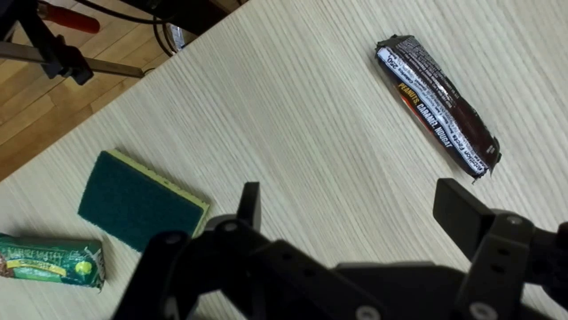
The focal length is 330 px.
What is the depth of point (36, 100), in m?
1.24
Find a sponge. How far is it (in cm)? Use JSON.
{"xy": [141, 202], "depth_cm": 29.3}
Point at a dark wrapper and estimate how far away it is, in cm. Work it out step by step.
Pixel: (437, 106)
Opposite edges: (385, 39), (492, 171)
Size in the image = √((492 - 385)² + (171 - 39)²) = 170 px
Physical size ≈ 12.3 cm
Distance from the camera = focal length × physical size / size in the image = 330 × 12.3 / 170 = 23.9 cm
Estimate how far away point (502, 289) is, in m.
0.08
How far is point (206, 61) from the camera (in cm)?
28.4
